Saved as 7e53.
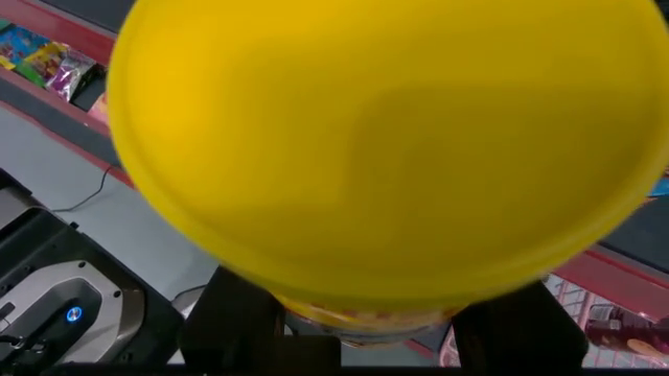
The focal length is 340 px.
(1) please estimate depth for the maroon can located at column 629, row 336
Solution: roughly 45.0 cm
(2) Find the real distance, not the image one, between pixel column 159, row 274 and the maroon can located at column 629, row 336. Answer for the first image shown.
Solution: roughly 125.0 cm
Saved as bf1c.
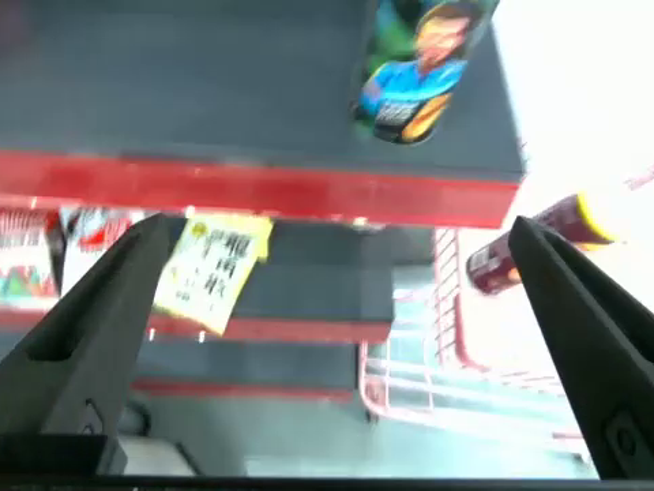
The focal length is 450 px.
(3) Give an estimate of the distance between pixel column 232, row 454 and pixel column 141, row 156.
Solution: roughly 93.3 cm
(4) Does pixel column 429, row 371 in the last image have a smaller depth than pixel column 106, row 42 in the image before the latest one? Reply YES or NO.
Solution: NO
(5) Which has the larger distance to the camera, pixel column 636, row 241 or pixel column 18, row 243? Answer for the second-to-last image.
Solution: pixel column 18, row 243
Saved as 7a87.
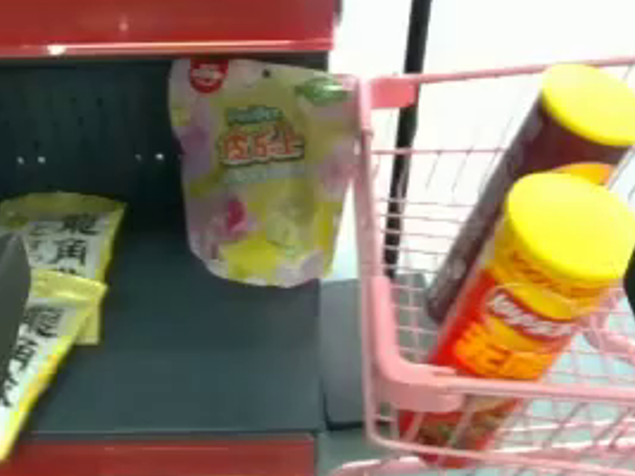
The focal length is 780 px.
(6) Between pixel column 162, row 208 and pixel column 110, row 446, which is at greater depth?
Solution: pixel column 162, row 208
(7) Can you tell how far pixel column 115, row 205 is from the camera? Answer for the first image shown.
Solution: roughly 130.0 cm
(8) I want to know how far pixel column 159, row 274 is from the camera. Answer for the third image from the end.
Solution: roughly 119.8 cm
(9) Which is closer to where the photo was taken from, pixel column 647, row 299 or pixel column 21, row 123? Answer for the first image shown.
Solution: pixel column 647, row 299
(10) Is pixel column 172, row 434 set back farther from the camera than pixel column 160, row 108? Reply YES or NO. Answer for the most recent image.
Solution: NO
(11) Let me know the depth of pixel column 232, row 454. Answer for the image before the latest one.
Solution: roughly 103.4 cm
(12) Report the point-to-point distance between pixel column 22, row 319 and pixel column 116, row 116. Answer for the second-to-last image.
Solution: roughly 52.6 cm
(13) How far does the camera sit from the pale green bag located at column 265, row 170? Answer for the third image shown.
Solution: roughly 69.7 cm
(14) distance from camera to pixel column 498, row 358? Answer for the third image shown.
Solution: roughly 43.2 cm
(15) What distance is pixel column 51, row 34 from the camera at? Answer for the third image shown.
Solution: roughly 34.9 cm
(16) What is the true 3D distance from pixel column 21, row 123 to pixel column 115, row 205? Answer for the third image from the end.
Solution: roughly 64.0 cm
